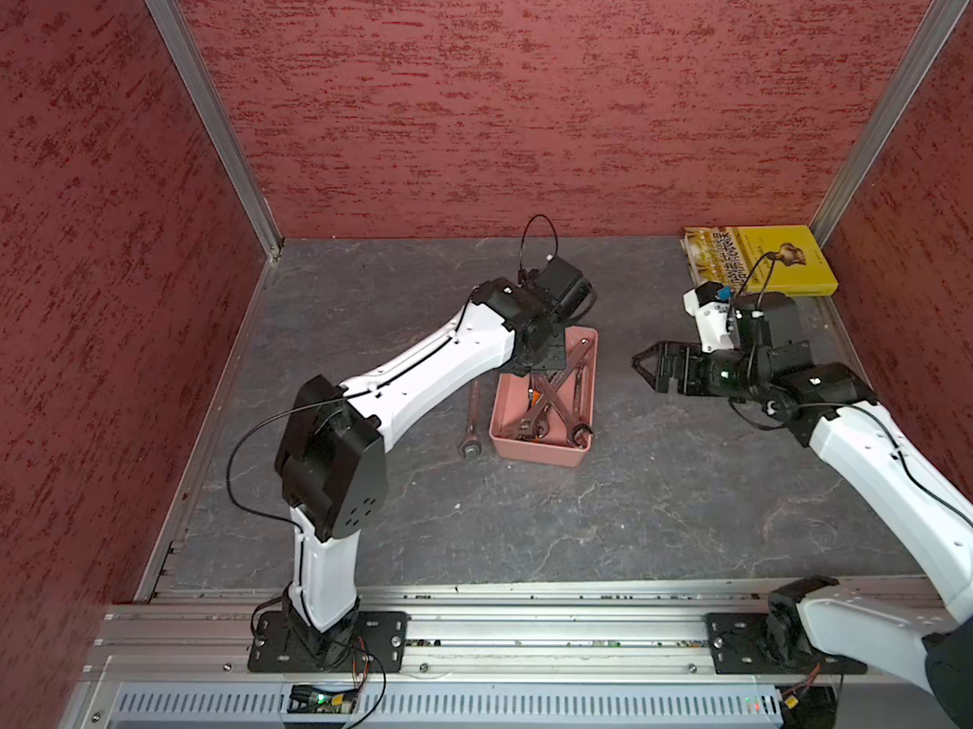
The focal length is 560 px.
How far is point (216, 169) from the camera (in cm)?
105.7
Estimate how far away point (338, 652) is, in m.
0.678
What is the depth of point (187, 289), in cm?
96.9
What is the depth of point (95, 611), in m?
0.757
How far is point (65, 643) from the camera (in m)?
0.709
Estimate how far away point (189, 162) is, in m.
0.967
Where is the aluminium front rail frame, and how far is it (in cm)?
(478, 647), 76.5 cm
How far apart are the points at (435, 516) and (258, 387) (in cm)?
40.8
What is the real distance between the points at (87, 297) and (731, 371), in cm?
82.2
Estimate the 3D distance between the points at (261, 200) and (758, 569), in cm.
112.2
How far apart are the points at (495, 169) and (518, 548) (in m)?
0.688
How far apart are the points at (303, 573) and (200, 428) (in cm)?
54.6
